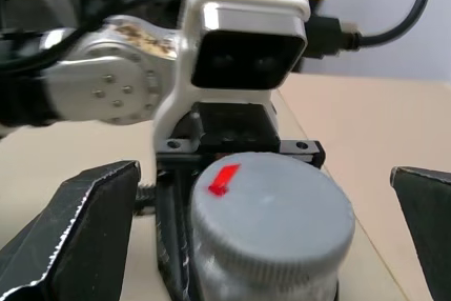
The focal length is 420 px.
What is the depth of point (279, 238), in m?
0.104
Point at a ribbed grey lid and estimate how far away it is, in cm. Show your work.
Pixel: (280, 227)
Edges: (191, 209), (353, 228)
Apparent span = sqrt((353 - 191)^2 + (228 - 209)^2) = 163 px
Actual span ≈ 4.4 cm
Distance from the camera = focal length * actual span / apparent span = 420 * 4.4 / 163 = 11.3 cm
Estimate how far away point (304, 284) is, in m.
0.103
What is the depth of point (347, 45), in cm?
19.0
